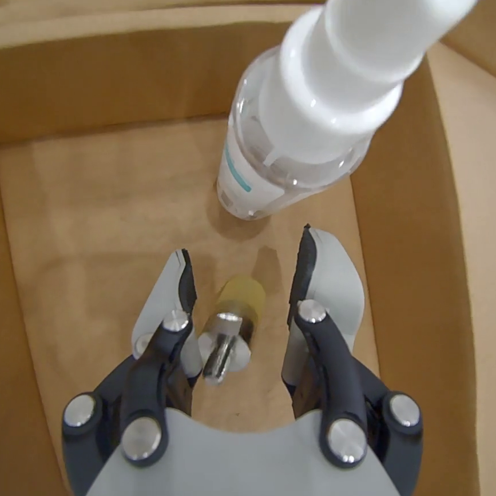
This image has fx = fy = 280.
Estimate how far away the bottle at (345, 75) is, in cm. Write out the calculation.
Real size ≈ 2.6 cm
Endpoints: (287, 33), (393, 109)
Size in pixels = √((393 - 287)² + (109 - 33)²) = 130 px
Depth = focal length × real size / size in pixels = 280 × 2.6 / 130 = 5.6 cm
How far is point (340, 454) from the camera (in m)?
0.053
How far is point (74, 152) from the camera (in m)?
0.152
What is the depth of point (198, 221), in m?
0.164
